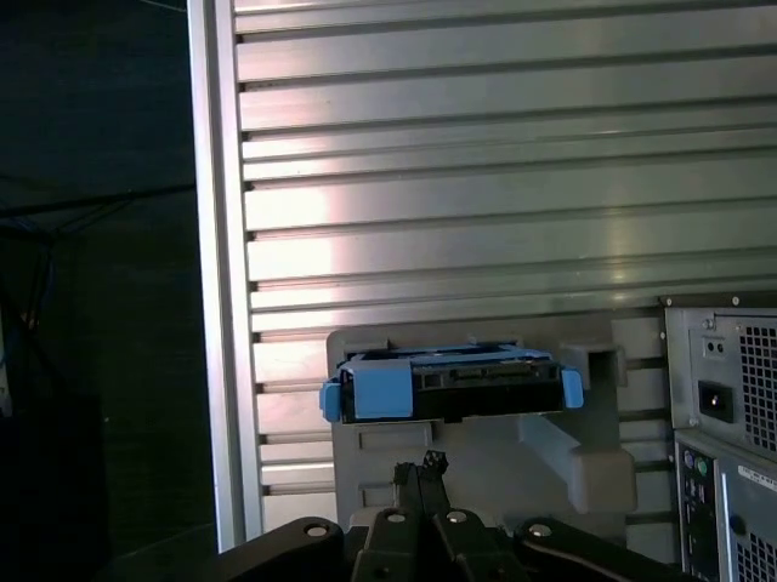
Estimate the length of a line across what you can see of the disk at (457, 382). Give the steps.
Real size: about 11.3 cm
Opposite edges: (320, 392), (579, 375)
Size in the image = sqrt((579 - 320)^2 + (392 - 375)^2) = 260 px
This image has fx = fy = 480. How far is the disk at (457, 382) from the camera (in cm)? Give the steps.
Depth = focal length * real size / size in the image = 480 * 11.3 / 260 = 20.9 cm
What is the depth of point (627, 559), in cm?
9.6
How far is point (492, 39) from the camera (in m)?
0.37
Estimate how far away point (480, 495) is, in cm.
36.0
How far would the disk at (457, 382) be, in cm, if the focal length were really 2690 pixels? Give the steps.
Depth = focal length * real size / size in the image = 2690 * 11.3 / 260 = 116.9 cm
